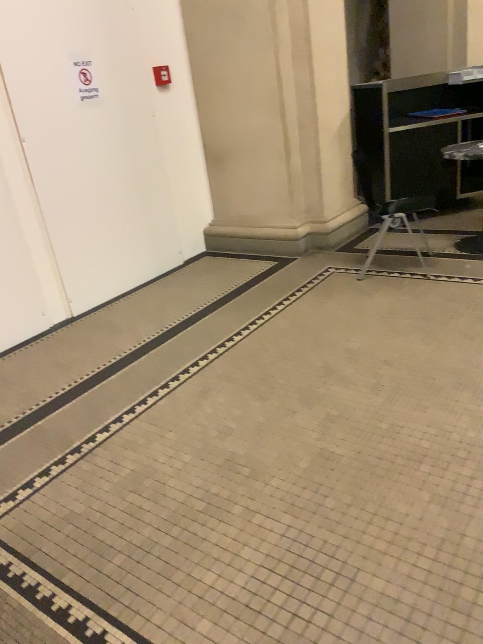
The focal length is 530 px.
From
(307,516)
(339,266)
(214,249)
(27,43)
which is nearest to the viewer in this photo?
(307,516)

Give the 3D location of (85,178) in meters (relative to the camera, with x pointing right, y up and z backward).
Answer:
(-1.10, 0.97, -3.79)

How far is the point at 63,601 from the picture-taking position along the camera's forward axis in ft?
5.21

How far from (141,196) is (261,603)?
3.36 metres

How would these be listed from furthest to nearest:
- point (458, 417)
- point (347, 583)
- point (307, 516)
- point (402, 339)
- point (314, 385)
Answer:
1. point (402, 339)
2. point (314, 385)
3. point (458, 417)
4. point (307, 516)
5. point (347, 583)

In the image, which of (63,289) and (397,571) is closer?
(397,571)

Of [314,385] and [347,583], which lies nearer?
[347,583]

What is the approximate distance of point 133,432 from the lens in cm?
237

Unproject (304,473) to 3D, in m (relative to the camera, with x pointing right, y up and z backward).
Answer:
(0.24, -0.58, -1.98)

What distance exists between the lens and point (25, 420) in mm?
2613

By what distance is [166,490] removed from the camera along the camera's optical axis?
1992 millimetres

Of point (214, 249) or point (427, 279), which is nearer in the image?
point (427, 279)

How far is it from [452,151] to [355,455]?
352cm

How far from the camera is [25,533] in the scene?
1.89 meters

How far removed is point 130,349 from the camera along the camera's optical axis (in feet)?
10.4

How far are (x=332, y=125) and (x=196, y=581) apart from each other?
3.77 metres

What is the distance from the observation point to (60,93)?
11.6ft

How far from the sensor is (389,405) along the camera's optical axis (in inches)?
90.4

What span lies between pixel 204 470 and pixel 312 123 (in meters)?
3.10

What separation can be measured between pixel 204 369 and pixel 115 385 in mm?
468

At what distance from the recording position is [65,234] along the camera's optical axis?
12.2 feet

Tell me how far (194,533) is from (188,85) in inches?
150

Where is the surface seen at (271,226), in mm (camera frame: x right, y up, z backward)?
(267, 754, -4543)
